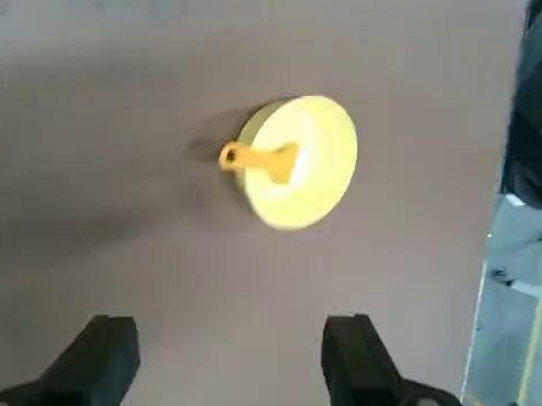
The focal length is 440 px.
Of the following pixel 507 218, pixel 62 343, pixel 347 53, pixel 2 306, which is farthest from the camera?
pixel 507 218

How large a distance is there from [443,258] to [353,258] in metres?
0.183

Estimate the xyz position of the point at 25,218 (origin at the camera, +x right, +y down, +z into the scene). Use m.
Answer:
(-0.179, 0.011, 0.318)

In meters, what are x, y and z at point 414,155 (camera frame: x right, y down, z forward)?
(0.172, -0.057, 0.529)

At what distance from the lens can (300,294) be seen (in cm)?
50.3

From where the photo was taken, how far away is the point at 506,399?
292.5 centimetres

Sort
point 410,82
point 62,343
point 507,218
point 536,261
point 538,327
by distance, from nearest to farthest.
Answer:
point 62,343 → point 410,82 → point 507,218 → point 536,261 → point 538,327

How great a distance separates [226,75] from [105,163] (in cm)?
12.2

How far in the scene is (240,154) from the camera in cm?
34.8

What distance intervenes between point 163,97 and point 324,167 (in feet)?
0.558

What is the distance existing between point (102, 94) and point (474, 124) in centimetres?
46.5

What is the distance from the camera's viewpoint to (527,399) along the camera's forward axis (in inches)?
117.01

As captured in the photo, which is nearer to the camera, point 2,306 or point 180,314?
point 2,306

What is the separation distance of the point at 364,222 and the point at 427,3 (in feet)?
0.813

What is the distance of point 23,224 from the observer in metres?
0.319

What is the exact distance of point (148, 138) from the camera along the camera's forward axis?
1.142ft

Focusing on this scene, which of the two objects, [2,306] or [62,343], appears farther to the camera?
[62,343]

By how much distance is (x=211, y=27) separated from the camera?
345 millimetres

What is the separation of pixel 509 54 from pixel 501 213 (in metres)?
1.778

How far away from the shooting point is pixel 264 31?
0.371 meters

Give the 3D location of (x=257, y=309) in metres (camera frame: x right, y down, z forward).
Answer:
(-0.015, 0.113, 0.475)

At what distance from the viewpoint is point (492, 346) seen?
2.551m
